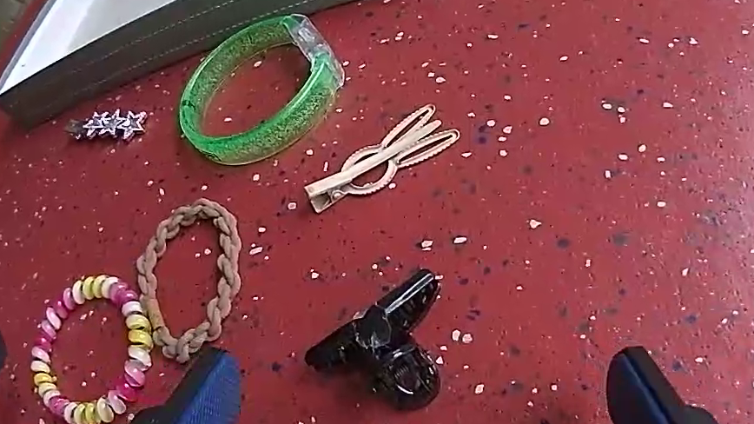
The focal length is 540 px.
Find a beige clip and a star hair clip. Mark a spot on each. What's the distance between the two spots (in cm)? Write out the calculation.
Beige clip: pixel (413, 140), depth ~ 18.4 cm
Star hair clip: pixel (123, 124), depth ~ 23.3 cm
Offset across the image ~ 14.6 cm
Depth offset = 23.3 - 18.4 = 4.9 cm
Total distance = sqrt(offset across the image**2 + depth offset**2) = sqrt(14.6**2 + 4.9**2) = 15.4 cm
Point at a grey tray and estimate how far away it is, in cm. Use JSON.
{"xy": [89, 6], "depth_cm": 35.0}
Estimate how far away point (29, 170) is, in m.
0.258
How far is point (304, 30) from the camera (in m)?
0.210
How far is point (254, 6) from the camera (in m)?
0.230
